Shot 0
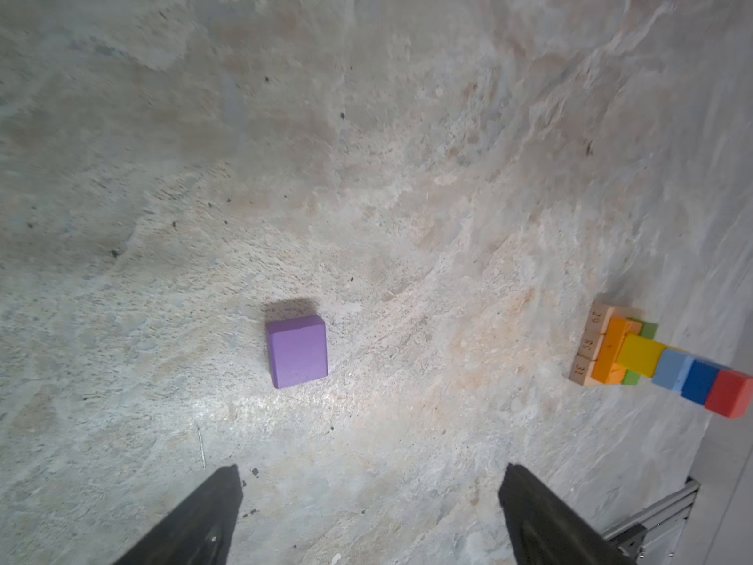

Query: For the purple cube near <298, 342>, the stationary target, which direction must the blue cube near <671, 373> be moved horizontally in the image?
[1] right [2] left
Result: 2
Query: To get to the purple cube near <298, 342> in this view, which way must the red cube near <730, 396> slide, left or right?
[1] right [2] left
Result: 2
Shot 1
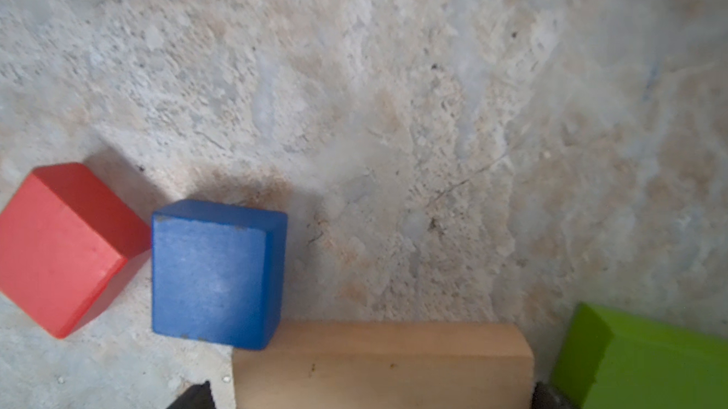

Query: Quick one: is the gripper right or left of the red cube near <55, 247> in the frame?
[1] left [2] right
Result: 2
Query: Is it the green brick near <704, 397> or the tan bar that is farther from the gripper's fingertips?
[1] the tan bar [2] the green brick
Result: 2
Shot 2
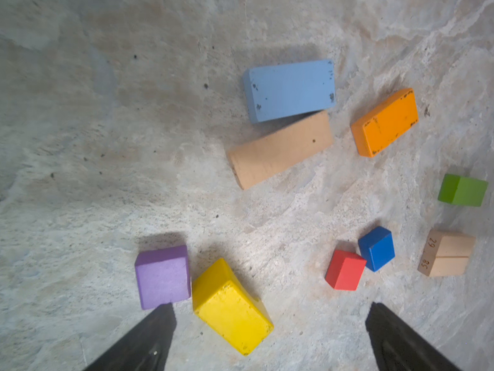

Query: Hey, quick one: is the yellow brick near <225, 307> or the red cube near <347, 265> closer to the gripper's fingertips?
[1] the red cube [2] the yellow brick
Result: 2
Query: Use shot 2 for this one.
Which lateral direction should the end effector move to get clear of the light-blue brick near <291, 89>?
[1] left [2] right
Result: 1
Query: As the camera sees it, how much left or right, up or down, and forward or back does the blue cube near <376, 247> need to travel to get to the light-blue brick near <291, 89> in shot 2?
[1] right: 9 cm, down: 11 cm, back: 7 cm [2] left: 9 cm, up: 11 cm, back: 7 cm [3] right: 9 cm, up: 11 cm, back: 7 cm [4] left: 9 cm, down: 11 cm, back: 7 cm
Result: 2
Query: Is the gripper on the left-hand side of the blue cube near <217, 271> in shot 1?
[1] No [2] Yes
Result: 1
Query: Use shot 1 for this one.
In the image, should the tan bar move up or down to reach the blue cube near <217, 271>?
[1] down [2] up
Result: 2
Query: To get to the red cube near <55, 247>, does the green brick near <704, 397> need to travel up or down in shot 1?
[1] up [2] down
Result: 1
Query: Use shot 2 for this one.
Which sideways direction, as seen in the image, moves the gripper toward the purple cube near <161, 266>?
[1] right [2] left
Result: 2
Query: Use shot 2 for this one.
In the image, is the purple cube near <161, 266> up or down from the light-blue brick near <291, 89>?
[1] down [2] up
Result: 1
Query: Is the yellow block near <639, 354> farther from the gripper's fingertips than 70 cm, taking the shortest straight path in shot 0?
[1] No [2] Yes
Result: 1
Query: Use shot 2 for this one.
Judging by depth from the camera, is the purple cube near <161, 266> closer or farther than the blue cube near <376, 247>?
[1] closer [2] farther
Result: 1
